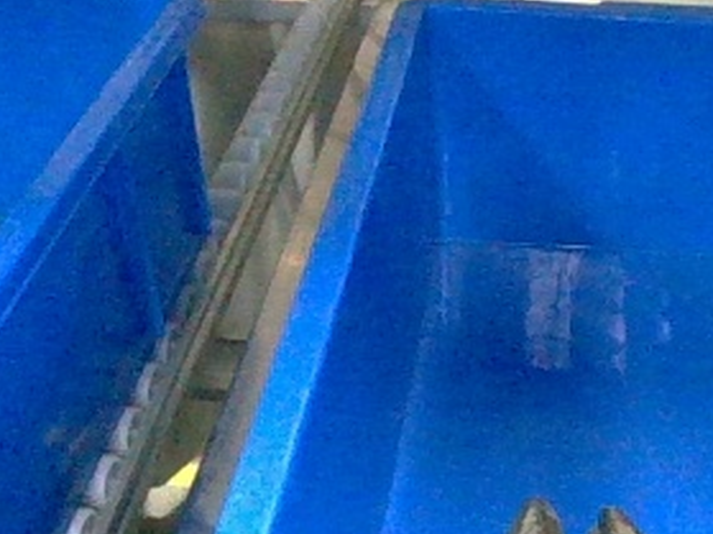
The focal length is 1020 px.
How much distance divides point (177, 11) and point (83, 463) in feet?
0.93

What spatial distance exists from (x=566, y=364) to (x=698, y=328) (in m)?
0.09

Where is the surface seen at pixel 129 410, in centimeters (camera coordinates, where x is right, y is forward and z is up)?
(-12.3, 57.2, -7.9)

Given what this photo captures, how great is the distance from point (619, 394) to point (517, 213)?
17.3cm

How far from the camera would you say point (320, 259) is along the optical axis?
462 mm

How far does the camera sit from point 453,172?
2.341 feet

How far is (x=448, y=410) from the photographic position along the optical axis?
0.60m

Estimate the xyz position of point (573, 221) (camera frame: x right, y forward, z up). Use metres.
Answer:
(0.154, 0.710, 0.032)

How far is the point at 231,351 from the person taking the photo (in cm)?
62.9

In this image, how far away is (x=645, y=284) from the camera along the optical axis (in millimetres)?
672

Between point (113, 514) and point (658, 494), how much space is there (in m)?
0.28

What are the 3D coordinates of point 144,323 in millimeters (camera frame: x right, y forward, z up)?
(-121, 607, -33)

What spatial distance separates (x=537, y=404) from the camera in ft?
1.95

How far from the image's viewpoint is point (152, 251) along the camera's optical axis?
60.9 centimetres

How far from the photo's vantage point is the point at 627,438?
1.857 ft

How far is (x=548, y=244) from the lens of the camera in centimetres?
72.1

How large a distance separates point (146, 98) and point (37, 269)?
155 millimetres

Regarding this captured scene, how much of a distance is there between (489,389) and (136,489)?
0.21m
